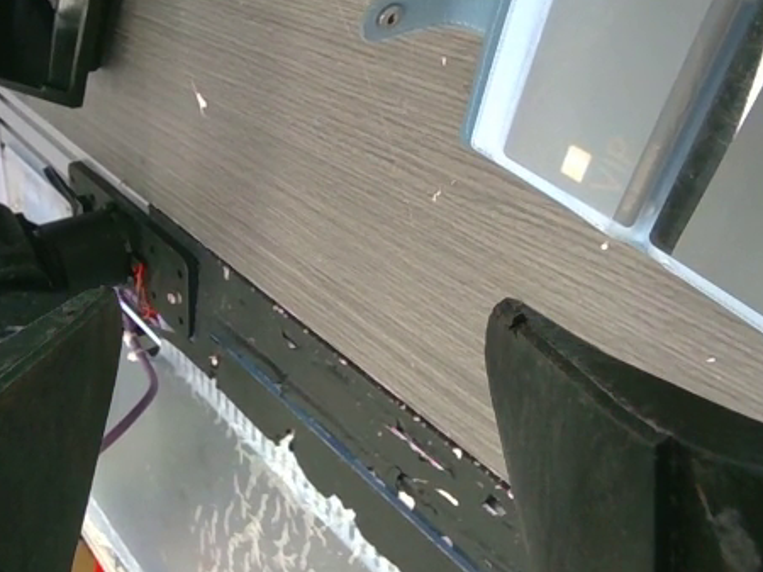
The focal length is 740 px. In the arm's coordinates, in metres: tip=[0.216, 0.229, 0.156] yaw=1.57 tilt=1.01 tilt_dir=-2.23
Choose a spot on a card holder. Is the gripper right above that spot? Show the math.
Card holder: at (760, 87)
Spot straight below the gripper: (639, 184)
Offset right in the image ≈ 0.029 m
Offset up in the image ≈ 0.034 m
Image right, in the arm's axes = (cos(yaw), sin(yaw)) = (cos(1.57), sin(1.57)) = (0.001, 1.000)
Image up, in the arm's axes = (-sin(yaw), cos(yaw)) = (-1.000, 0.001)
Move = offset right · image right + offset up · image up = 0.029 · (0.001, 1.000) + 0.034 · (-1.000, 0.001) = (-0.034, 0.029) m
Goal = tip + move = (0.216, 0.229) + (-0.034, 0.029) = (0.182, 0.258) m
Length of the move = √((-0.034)² + 0.029²) = 0.045 m
Lined up (within 0.02 m)? 0.045 ≥ 0.02, so no
